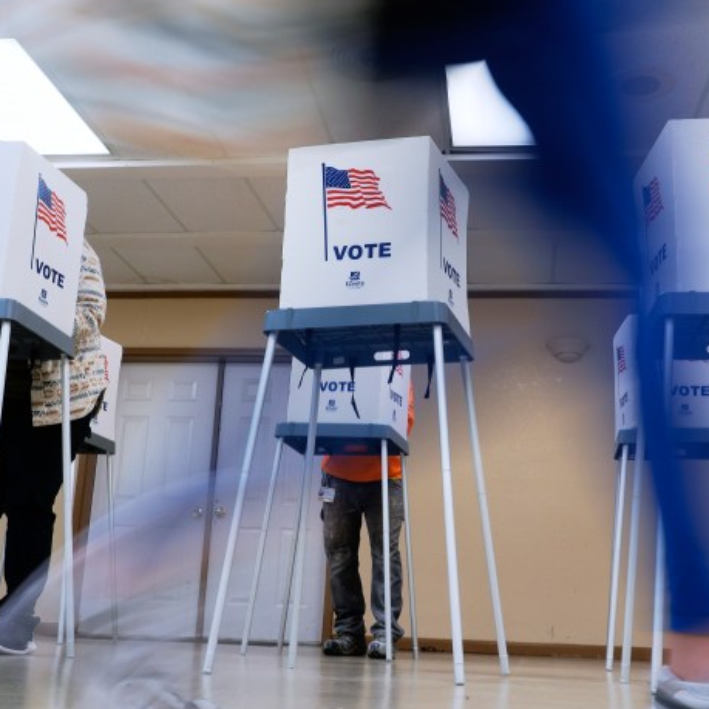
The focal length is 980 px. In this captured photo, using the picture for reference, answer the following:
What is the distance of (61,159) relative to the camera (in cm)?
392

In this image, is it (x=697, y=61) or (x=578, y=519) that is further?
(x=578, y=519)

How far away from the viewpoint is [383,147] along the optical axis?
175 cm

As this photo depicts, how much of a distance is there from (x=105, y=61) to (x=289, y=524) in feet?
16.0

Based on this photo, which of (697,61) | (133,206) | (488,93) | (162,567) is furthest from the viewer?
(133,206)

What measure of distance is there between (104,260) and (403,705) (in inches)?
185

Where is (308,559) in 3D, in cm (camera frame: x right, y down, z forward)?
(-26, 116, 555)

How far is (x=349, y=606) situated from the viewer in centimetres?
358

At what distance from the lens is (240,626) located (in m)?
5.05

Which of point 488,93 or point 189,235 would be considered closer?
point 488,93

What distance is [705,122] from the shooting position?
4.44ft

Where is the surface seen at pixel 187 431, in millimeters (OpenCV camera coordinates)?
(-980, 453, 5788)

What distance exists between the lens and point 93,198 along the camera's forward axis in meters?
4.78

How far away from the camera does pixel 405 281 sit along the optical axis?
1937 mm

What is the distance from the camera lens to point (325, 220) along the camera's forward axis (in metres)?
2.05

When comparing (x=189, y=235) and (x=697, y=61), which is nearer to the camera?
(x=697, y=61)

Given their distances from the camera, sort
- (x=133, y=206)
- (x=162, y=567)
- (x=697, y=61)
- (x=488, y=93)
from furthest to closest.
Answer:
(x=133, y=206) > (x=162, y=567) > (x=488, y=93) > (x=697, y=61)

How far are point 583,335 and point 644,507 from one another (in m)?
4.70

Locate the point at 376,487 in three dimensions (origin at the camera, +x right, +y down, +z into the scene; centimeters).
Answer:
(8, 49, 366)

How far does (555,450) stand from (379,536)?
209 centimetres

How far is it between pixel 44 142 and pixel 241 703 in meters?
2.75

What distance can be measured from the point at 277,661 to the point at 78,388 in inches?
32.8

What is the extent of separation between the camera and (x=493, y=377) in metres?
5.54
